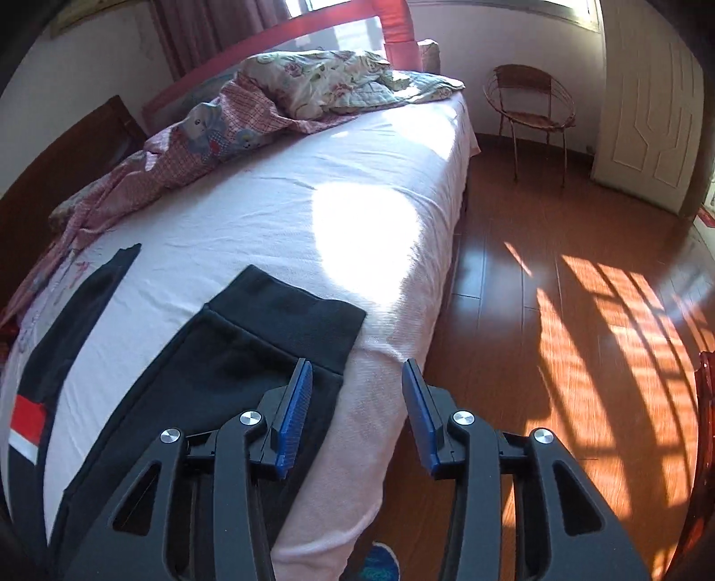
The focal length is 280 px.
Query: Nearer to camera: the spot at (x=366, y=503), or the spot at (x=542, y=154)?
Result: The spot at (x=366, y=503)
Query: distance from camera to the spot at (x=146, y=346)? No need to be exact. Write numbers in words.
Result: Twenty-one centimetres
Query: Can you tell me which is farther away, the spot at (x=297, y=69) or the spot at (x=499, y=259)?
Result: The spot at (x=499, y=259)
